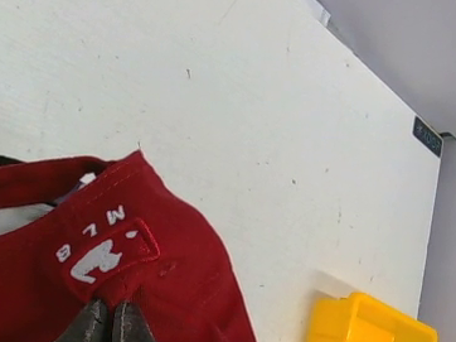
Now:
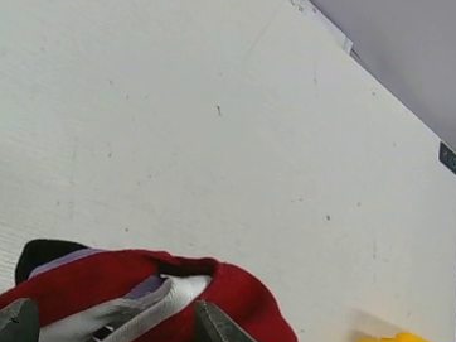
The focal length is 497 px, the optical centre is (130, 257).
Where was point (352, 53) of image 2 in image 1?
[328, 25]
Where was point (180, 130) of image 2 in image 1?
[149, 90]
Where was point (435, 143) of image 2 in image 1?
[410, 117]
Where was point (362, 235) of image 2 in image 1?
[327, 201]
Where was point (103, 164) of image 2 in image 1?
[73, 118]
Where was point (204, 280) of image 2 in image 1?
moved
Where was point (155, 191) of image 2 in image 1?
[122, 145]
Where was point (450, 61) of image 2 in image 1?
[423, 36]
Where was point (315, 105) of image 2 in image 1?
[287, 73]
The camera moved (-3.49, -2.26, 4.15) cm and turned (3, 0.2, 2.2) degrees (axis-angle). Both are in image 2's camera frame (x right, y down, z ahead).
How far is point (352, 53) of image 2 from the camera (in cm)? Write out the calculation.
Match in image 1: (328, 25)
Lens distortion: small
Without the rotation = (328, 25) rotated by (-3, -0.2, -2.2) degrees = (313, 49)
Parallax in x = 313 - 352 = -39 px
Pixels from centre = 313 - 130 = 183 px
Depth = (focal length · move right - pixels from centre · move ahead) / parallax = (497 · (-3.49) - 183 · 4.15) / (-39) = (-1734.53 - 759.45) / (-39) = -2493.98 / (-39) = 63.9 cm
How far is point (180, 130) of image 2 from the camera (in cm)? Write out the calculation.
Match in image 1: (149, 90)
Lens distortion: small
Without the rotation = (149, 90) rotated by (-3, -0.2, -2.2) degrees = (141, 118)
Parallax in x = 141 - 180 = -39 px
Pixels from centre = 141 - 130 = 11 px
Depth = (focal length · move right - pixels from centre · move ahead) / parallax = (497 · (-3.49) - 11 · 4.15) / (-39) = (-1734.53 - 45.65) / (-39) = -1780.18 / (-39) = 45.6 cm
